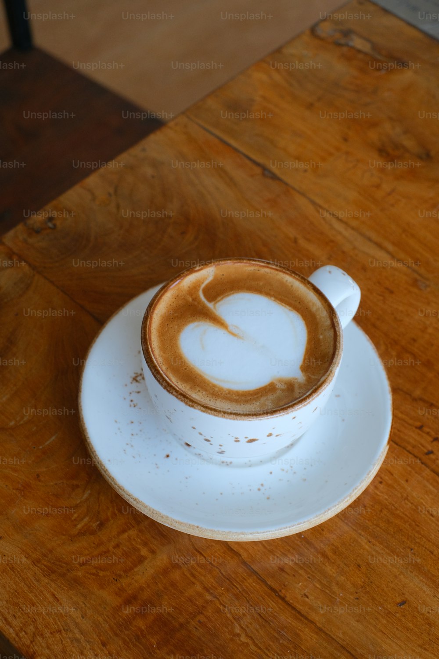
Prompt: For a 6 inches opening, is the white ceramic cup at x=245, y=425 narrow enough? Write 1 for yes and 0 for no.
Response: 1

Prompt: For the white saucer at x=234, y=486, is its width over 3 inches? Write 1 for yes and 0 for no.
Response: 1

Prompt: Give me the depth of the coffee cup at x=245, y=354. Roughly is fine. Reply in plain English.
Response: 17 inches from the camera.

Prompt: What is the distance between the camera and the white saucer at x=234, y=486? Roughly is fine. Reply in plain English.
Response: It's roughly 18 inches from the lens.

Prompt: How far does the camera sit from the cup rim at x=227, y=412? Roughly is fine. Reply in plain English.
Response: 16 inches from the camera.

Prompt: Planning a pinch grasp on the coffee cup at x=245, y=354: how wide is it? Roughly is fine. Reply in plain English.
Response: About 4 inches, judging by the image.

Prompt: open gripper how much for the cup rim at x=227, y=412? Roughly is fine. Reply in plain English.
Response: 4 inches, roughly.

